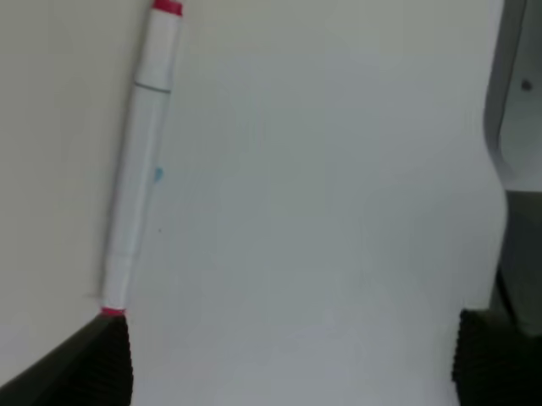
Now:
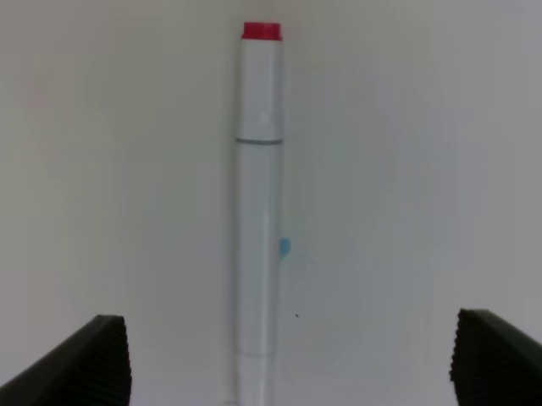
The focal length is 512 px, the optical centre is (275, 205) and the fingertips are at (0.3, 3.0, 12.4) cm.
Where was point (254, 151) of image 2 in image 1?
[148, 94]
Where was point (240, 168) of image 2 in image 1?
[133, 105]
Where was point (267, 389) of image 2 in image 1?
[128, 283]
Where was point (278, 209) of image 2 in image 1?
[159, 143]
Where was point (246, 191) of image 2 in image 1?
[136, 124]
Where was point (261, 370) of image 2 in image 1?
[126, 266]
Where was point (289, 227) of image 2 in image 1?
[164, 159]
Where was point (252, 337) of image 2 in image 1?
[123, 239]
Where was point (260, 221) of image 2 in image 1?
[144, 148]
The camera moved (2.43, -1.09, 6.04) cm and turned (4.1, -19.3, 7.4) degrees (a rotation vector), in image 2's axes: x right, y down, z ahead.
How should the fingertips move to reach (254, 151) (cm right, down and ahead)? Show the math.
In image 1: (148, 94)
Lens distortion: small
Without the rotation = (148, 94) rotated by (-4.1, 19.3, -7.4) degrees = (313, 140)
Disparity in x = 313 - 254 = 59 px
Pixels from centre = 313 - 275 = 38 px
Depth = (focal length * move right - pixels from centre * move ahead) / disparity = (512 * 2.43 - 38 * 6.04) / 59 = (1244.16 - 229.52) / 59 = 1014.64 / 59 = 17.2 cm
Right of the camera = (x - centre x) * depth / focal length = (254 - 275) * 17.2 / 512 = -0.7 cm
Down from the camera = (y - centre y) * depth / focal length = (151 - 205) * 17.2 / 512 = -1.8 cm
Offset = (right, down, depth) - fingertips = (-0.7, -1.8, 17.2) - (0.3, 3.0, 12.4) = (-1.0, -4.8, 4.8) cm
Between the fingers? no
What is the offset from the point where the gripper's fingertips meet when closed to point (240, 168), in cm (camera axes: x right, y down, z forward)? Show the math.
In image 1: (133, 105)
Lens distortion: small
Without the rotation = (133, 105) rotated by (-4.1, 19.3, -7.4) degrees = (300, 153)
Disparity in x = 300 - 240 = 60 px
Pixels from centre = 300 - 275 = 25 px
Depth = (focal length * move right - pixels from centre * move ahead) / disparity = (512 * 2.43 - 25 * 6.04) / 60 = (1244.16 - 151) / 60 = 1093.16 / 60 = 18.2 cm
Right of the camera = (x - centre x) * depth / focal length = (240 - 275) * 18.2 / 512 = -1.2 cm
Down from the camera = (y - centre y) * depth / focal length = (168 - 205) * 18.2 / 512 = -1.3 cm
Offset = (right, down, depth) - fingertips = (-1.2, -1.3, 18.2) - (0.3, 3.0, 12.4) = (-1.5, -4.3, 5.8) cm
Between the fingers? no
